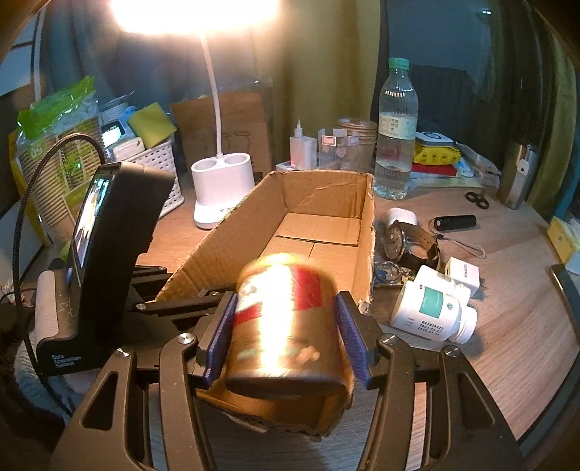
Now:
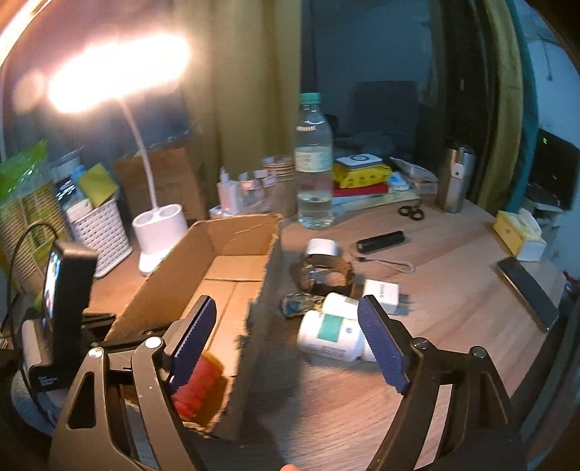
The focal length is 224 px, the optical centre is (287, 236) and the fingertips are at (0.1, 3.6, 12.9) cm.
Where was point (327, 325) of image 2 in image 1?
[428, 298]
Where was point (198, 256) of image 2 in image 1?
[270, 210]
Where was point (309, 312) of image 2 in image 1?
[409, 282]
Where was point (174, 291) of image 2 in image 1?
[244, 246]
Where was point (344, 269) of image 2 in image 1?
[428, 243]
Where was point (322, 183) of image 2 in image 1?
[405, 152]
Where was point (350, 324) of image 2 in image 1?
[450, 300]
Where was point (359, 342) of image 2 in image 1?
[456, 321]
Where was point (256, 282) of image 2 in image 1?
[338, 245]
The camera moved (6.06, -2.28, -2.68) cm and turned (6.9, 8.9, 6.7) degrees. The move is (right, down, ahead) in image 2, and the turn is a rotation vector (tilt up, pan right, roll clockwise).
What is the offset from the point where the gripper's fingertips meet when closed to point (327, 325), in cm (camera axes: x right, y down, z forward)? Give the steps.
Same point in image 1: (428, 298)
Lens distortion: too large to triangulate
Depth by eye ≈ 18.5 cm
Right of the camera ≈ 3.6 cm
Down from the camera ≈ 7.8 cm
Offset = (right, down, depth) - fingertips = (3.6, 7.8, 18.5) - (0.1, 3.6, 12.9) = (3.5, 4.2, 5.6) cm
Would the fingertips close on that exact spot? no
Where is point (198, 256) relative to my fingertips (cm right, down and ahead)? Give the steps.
Same point in image 1: (270, 210)
Lens distortion: too large to triangulate
Depth by eye ≈ 29.7 cm
Right of the camera ≈ -12.5 cm
Down from the camera ≈ 2.8 cm
Offset = (right, down, depth) - fingertips = (-12.5, 2.8, 29.7) - (0.1, 3.6, 12.9) = (-12.6, -0.8, 16.8) cm
Would the fingertips close on that exact spot? no
